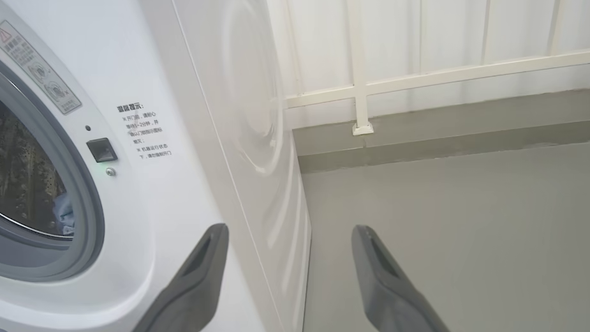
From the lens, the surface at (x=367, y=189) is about 1.016 meters away.
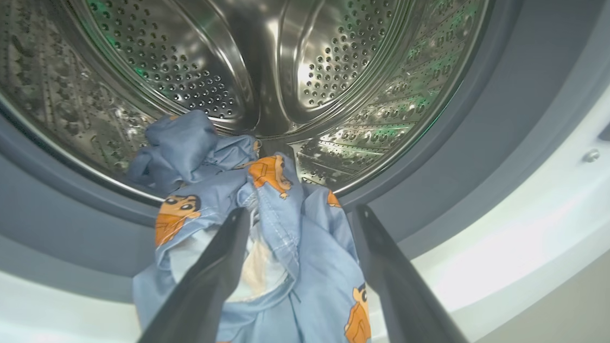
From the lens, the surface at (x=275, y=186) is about 0.211 meters away.
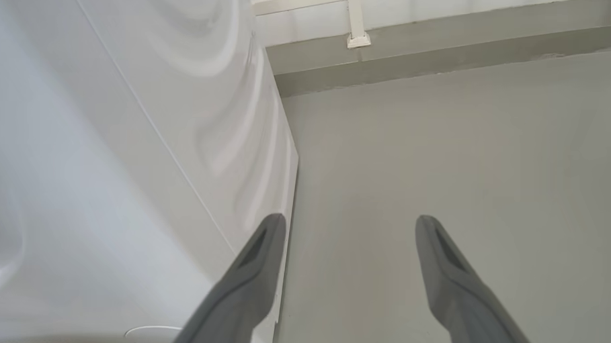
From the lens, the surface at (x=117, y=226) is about 0.264 meters away.
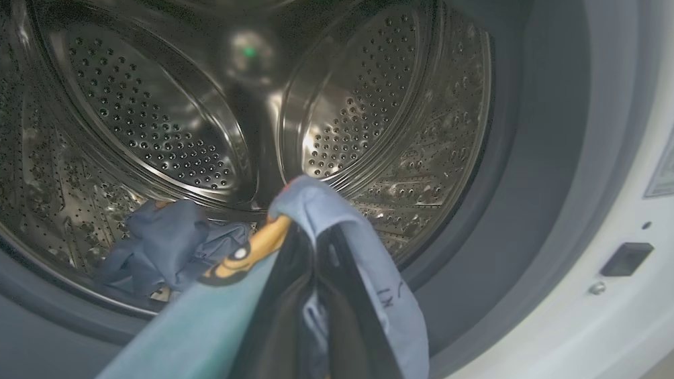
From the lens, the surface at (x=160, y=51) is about 0.399 meters away.
